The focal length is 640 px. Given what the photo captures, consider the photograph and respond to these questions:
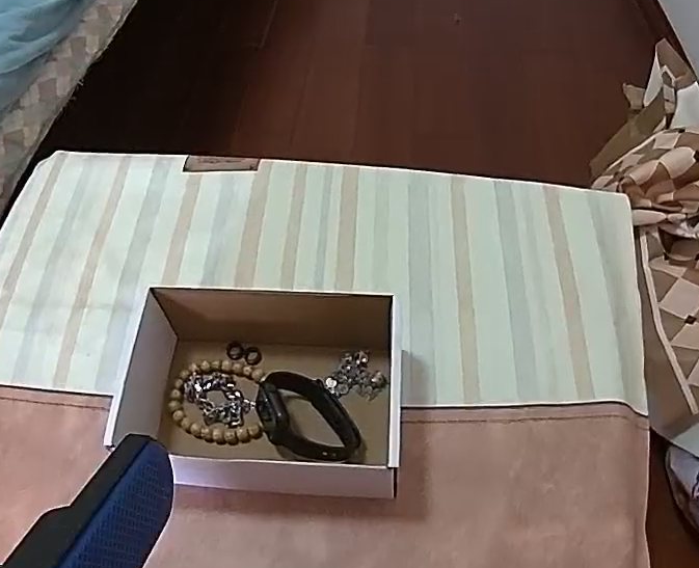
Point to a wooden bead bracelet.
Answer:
(188, 421)

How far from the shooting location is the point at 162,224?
55.9 cm

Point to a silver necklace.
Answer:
[358, 374]

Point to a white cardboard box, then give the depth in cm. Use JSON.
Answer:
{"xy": [135, 374], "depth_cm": 41.1}

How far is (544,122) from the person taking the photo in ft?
4.157

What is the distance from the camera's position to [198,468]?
1.250 ft

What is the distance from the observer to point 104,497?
9.3cm

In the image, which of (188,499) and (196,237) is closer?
(188,499)

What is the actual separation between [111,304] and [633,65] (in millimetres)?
1345

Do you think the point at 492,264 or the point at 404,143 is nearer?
the point at 492,264

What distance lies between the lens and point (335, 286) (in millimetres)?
512

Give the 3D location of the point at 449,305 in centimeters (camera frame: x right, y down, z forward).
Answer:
(7.8, 1.7, 49.6)

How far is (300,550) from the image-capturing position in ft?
1.302

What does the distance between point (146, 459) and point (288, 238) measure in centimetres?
44.2

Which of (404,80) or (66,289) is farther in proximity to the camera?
(404,80)

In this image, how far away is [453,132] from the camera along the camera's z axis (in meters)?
1.254

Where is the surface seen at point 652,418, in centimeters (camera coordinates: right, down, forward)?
(41.2, 19.1, 79.9)

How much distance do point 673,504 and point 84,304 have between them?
2.589 feet

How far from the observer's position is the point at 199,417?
0.452 meters

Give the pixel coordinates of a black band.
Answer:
(308,428)

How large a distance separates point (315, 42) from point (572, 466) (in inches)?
50.11
